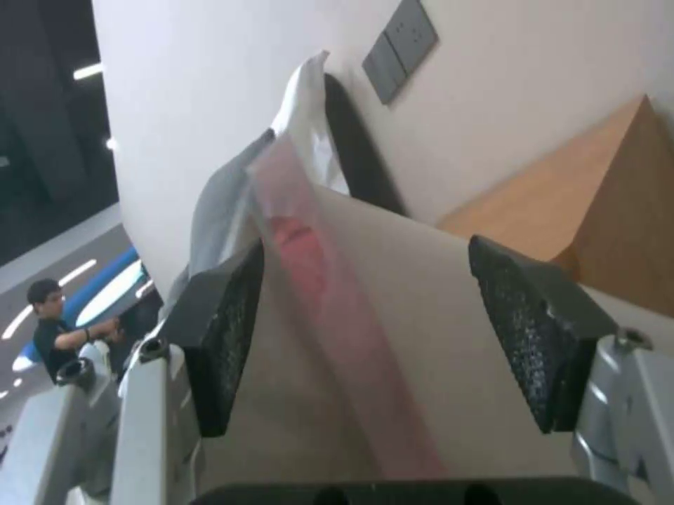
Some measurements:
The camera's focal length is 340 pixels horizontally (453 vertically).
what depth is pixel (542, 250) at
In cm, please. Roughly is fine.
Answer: 32 cm
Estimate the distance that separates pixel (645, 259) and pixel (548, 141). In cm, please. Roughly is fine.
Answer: 26 cm
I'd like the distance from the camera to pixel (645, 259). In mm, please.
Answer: 348 mm
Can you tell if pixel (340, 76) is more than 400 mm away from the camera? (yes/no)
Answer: yes
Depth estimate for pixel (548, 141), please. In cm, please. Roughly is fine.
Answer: 56 cm
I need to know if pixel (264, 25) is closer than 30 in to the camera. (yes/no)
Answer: no
